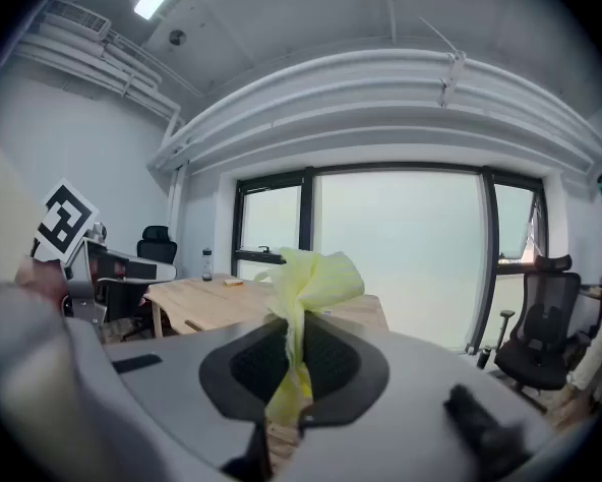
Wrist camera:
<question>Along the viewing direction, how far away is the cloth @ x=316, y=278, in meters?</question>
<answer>~0.105 m</answer>
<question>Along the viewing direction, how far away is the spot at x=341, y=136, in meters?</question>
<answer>~1.040 m</answer>
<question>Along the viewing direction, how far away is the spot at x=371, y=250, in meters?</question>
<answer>~1.260 m</answer>
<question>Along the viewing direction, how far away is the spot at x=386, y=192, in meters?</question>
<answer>~1.216 m</answer>
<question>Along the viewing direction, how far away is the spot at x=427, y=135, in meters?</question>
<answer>~0.786 m</answer>
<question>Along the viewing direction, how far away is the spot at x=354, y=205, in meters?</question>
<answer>~1.329 m</answer>
